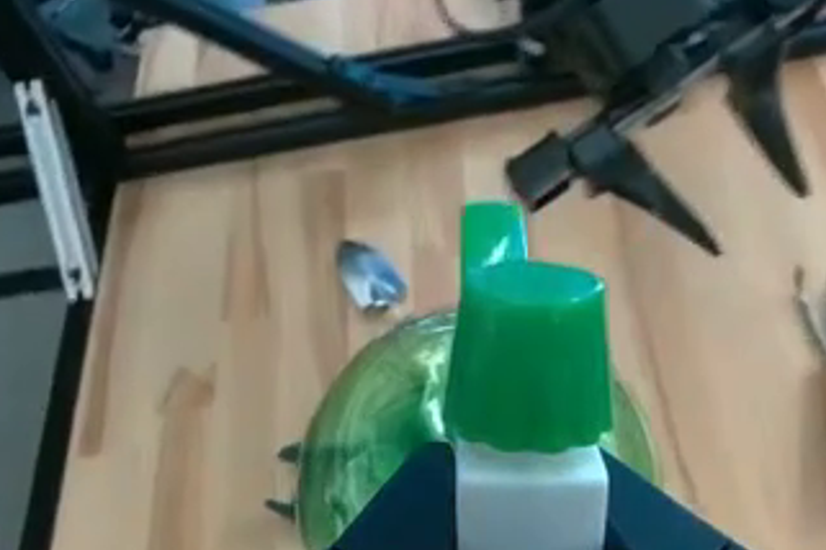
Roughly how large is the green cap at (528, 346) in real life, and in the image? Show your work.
Actual span ≈ 2.0 cm
Edges: (528, 263), (528, 451)
Span in the image = 451 - 263 = 188 px
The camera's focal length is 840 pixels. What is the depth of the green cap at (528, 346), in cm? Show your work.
Depth = focal length × actual span / span in the image = 840 × 2.0 / 188 = 8.9 cm
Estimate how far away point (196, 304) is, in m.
0.579
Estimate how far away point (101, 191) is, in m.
0.646
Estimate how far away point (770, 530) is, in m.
0.435
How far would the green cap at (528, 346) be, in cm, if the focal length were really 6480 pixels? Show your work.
Depth = focal length × actual span / span in the image = 6480 × 2.0 / 188 = 68.9 cm
